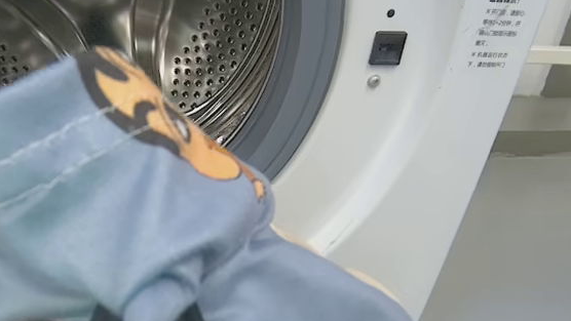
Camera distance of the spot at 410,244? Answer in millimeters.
about 428 millimeters
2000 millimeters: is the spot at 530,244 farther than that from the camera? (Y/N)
N
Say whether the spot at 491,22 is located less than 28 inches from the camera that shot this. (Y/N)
Y
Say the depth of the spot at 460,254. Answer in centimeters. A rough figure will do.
about 94 centimeters
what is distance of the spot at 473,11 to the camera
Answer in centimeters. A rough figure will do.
about 35 centimeters
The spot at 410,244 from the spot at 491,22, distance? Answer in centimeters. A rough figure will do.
about 17 centimeters
